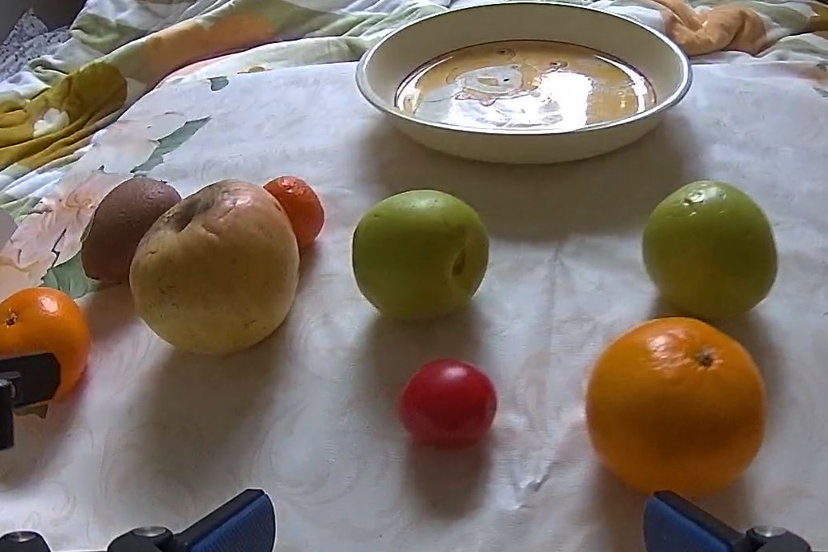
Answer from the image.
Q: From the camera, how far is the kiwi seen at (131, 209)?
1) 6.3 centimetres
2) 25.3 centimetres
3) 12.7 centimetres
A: 2)
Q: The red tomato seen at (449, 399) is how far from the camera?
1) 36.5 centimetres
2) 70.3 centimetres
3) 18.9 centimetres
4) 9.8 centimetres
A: 3)
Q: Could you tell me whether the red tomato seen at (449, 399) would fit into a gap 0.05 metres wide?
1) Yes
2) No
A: 1)
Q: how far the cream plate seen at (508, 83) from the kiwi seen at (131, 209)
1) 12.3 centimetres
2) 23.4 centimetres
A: 2)
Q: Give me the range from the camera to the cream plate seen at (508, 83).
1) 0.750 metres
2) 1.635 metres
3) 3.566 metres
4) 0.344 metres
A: 4)
